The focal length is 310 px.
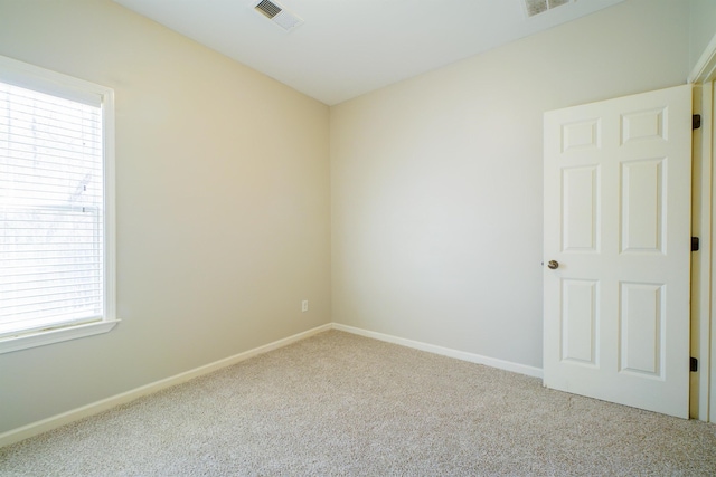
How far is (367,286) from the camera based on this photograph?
11.8 ft

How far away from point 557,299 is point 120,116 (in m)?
3.47

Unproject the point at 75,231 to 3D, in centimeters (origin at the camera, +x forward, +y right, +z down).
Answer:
(201, -186, -4)

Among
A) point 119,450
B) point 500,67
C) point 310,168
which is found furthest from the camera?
point 310,168

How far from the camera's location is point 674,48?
6.68 feet

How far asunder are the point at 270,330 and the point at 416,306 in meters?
1.55

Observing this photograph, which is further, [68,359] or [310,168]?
[310,168]

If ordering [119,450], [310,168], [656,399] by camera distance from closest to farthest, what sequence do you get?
[119,450]
[656,399]
[310,168]

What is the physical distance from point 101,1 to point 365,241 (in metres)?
2.90

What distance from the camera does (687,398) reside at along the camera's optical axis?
1.93m

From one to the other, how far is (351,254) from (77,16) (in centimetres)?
296

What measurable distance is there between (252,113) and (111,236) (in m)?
1.63

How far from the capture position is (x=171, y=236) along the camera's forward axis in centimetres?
243

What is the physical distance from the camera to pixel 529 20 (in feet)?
7.69

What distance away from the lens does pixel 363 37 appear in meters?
2.53

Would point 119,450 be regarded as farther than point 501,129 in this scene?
No

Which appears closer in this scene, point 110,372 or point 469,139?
point 110,372

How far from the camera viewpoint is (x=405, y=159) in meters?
3.26

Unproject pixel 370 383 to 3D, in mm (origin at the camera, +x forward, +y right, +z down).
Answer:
(2461, 104, 1171)

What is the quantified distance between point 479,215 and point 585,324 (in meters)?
1.16

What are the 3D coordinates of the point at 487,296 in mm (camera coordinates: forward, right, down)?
(2785, 1177, 530)

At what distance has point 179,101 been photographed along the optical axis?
2465mm

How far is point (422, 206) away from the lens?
316 centimetres
